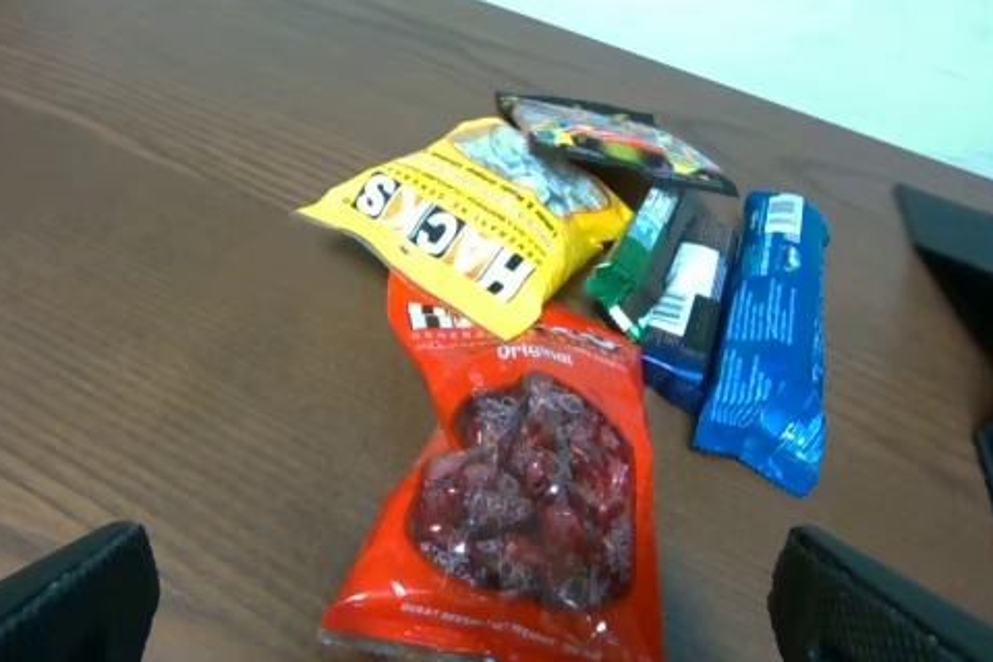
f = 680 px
- If an object sitting exactly at the photo's centre swapped places with the blue-edged packet at (x=759, y=422), which way would the blue-edged packet at (x=759, y=422) move, left or right?
- left
- Moving the blue-edged packet at (x=759, y=422) the least distance sideways to touch a side border, which border, left or right, would it touch?
- right
